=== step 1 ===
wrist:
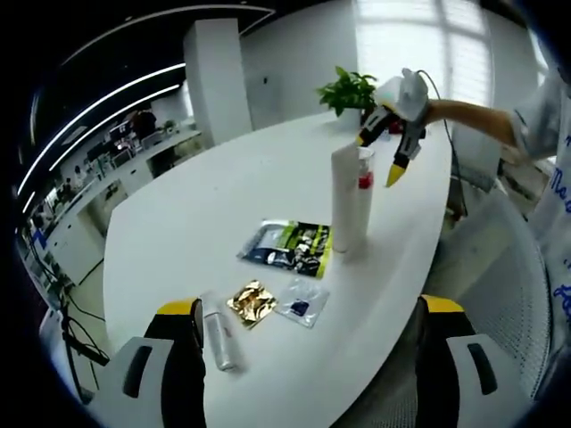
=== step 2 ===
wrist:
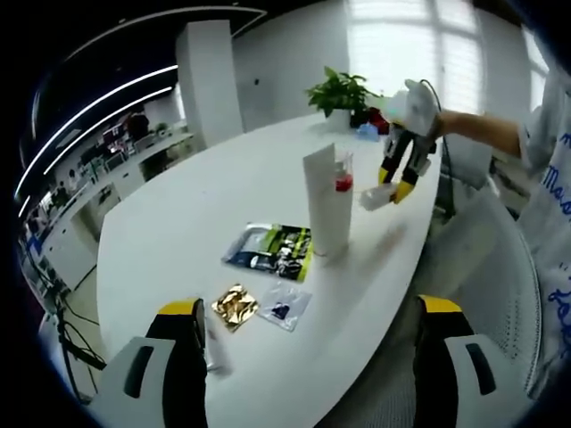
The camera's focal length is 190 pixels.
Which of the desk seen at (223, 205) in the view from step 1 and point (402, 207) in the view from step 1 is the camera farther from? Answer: The desk seen at (223, 205) in the view from step 1.
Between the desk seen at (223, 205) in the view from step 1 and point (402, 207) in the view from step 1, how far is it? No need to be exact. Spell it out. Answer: Forty-five centimetres.
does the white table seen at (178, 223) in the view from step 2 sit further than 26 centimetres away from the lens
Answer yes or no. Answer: Yes.
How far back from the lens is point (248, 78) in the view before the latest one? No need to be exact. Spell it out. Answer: Two hundred fifty-five centimetres.
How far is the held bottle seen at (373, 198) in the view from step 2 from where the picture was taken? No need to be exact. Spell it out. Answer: Twenty-seven centimetres.
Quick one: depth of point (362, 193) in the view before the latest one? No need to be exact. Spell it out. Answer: Twenty-six centimetres.
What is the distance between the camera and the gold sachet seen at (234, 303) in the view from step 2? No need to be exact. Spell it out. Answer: Twenty-six centimetres.
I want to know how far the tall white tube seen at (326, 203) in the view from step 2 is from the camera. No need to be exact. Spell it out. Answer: Twenty-three centimetres.
